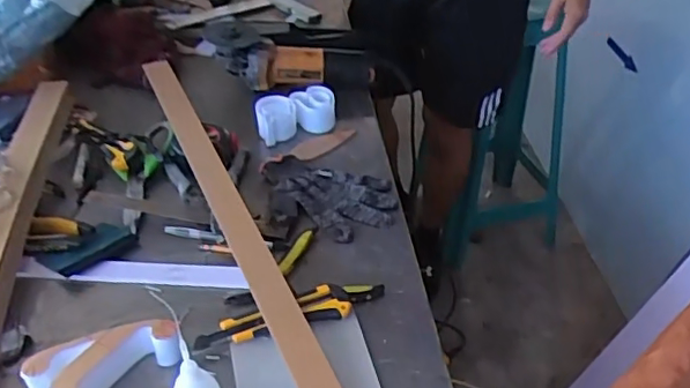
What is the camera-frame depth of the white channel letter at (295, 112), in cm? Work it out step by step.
Edge pixels: (256, 123), (335, 107)
Physical size across the view ≈ 12.6 cm
Size in pixels = sqrt((335 - 256)^2 + (123 - 107)^2) = 81 px
Focal length ≈ 650 px
Depth = focal length * physical size / size in pixels = 650 * 12.6 / 81 = 101.1 cm
